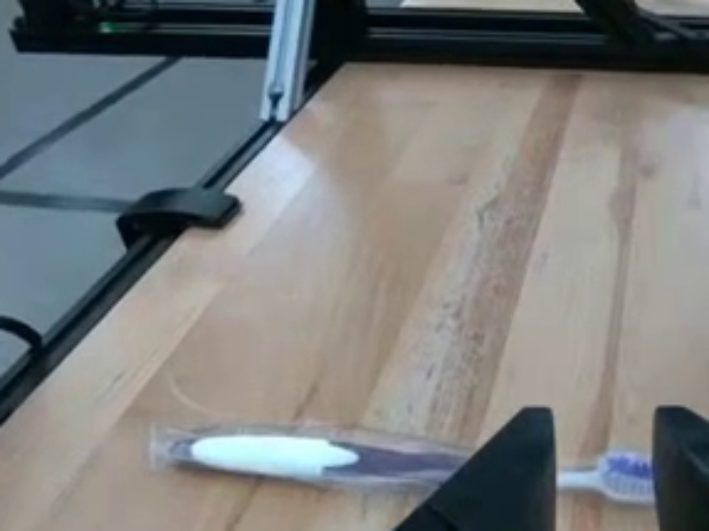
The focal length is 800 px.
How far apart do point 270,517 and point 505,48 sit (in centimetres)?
41.7

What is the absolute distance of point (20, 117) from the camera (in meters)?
2.844

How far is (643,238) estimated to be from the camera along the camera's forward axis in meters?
0.380

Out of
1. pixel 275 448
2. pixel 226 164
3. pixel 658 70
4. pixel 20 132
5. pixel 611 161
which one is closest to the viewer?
pixel 275 448

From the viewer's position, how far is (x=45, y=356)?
373 mm

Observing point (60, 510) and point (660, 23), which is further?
point (660, 23)

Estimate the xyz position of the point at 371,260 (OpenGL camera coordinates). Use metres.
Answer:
(0.010, 0.002, -0.398)

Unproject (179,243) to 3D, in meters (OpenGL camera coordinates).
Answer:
(-0.087, 0.011, -0.438)

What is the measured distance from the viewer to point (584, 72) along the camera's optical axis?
1.849ft

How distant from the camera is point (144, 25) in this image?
697 mm

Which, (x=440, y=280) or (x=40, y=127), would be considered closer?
(x=440, y=280)

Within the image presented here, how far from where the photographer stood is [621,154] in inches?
18.00

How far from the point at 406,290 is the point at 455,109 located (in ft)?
0.666

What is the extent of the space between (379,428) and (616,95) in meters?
0.333

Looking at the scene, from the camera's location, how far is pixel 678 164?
0.437m

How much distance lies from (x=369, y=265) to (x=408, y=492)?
0.145 meters

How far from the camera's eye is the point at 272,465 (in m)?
0.284

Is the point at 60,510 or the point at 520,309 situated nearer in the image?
the point at 60,510

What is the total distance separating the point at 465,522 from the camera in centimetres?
7.0

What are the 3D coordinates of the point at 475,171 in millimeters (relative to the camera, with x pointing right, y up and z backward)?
(71, 54, -462)

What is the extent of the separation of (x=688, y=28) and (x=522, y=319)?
33.4 cm

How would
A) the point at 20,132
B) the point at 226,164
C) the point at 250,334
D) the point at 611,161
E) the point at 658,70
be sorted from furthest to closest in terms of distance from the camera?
the point at 20,132 > the point at 658,70 > the point at 226,164 > the point at 611,161 > the point at 250,334

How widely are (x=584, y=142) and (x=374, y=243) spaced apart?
15.7cm
